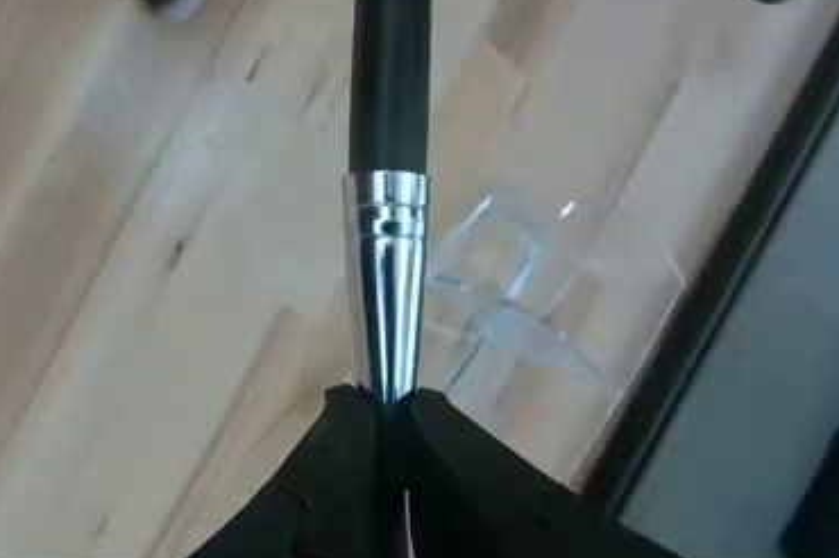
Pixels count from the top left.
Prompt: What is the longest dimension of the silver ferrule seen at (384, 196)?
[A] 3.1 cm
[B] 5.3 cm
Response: [A]

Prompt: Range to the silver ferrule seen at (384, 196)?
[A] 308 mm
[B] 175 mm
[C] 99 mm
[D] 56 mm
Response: [C]

